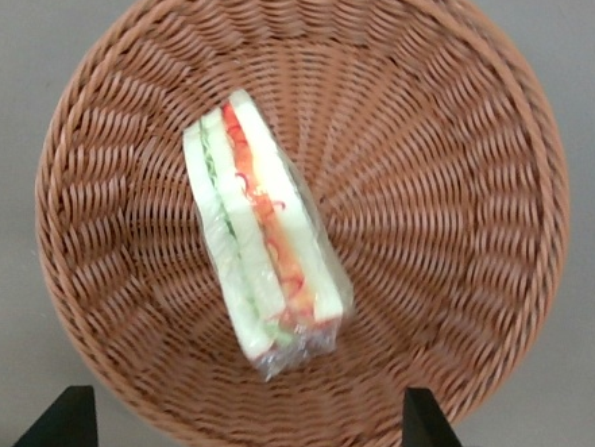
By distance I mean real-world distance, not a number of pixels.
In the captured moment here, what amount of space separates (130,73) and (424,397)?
0.235 meters

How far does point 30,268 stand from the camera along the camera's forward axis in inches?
13.67

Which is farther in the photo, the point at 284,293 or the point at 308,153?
the point at 308,153

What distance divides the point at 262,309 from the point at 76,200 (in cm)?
14.4

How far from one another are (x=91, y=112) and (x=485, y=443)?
0.338 m

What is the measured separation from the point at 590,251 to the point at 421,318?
4.76 inches

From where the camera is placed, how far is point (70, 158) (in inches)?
11.32

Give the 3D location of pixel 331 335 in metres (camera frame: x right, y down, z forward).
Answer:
(0.015, 0.049, 0.227)

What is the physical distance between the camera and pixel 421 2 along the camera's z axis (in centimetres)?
26.6

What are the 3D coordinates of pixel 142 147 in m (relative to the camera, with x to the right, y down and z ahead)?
(-0.096, -0.047, 0.322)

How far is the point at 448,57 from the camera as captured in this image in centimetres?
28.9

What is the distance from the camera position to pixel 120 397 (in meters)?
0.306

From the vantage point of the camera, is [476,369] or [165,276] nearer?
[476,369]

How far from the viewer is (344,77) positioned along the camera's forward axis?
316mm

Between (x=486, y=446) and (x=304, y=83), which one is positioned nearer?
(x=304, y=83)

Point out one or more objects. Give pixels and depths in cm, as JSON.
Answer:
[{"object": "basket", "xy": [451, 166], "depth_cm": 32.5}]

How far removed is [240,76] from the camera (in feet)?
1.045

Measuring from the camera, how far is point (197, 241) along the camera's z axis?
33.1cm
